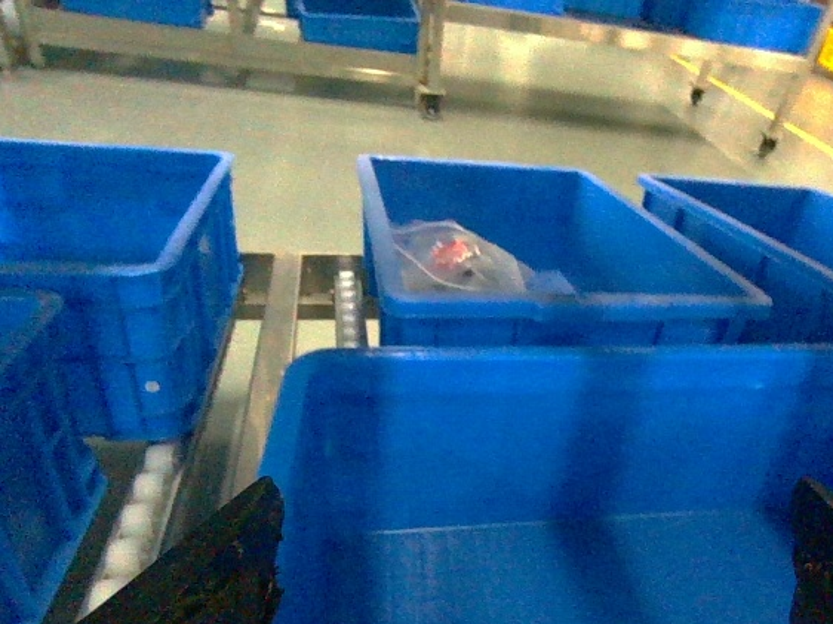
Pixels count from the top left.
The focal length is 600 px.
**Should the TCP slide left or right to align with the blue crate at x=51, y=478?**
left

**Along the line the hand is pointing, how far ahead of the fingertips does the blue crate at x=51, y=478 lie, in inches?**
9.2in

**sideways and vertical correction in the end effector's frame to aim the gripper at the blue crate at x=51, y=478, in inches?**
left by 11.8in; down by 7.7in

